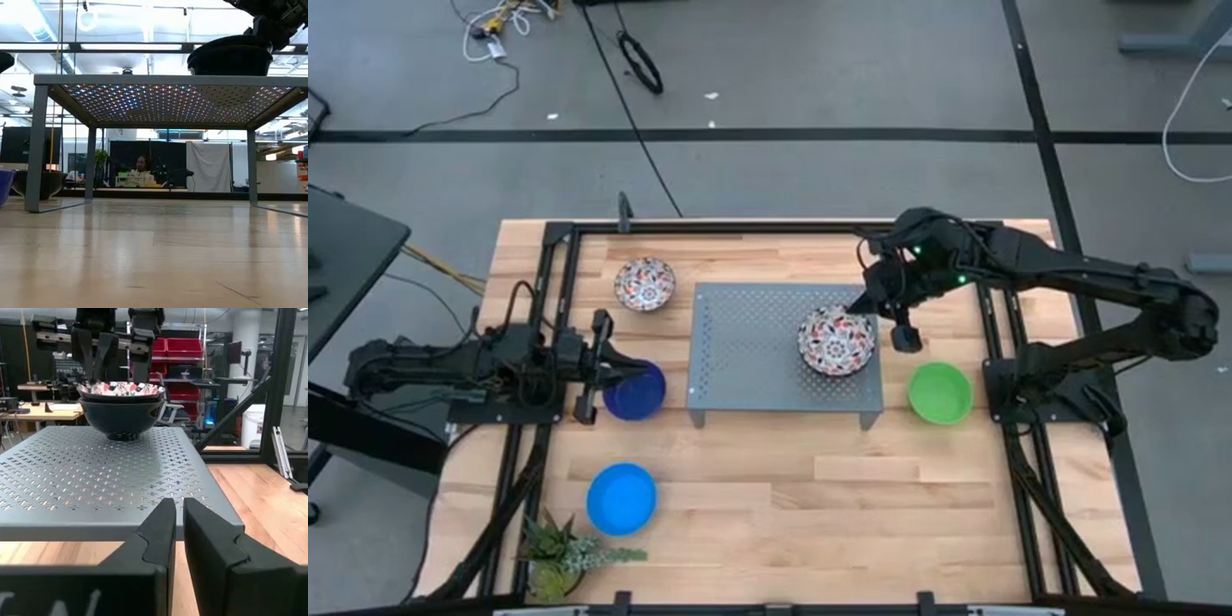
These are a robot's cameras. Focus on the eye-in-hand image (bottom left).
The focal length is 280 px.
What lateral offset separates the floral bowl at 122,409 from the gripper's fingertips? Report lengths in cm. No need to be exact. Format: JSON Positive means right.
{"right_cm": -5}

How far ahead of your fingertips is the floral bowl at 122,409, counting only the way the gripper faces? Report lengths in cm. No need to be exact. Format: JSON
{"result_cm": 24}

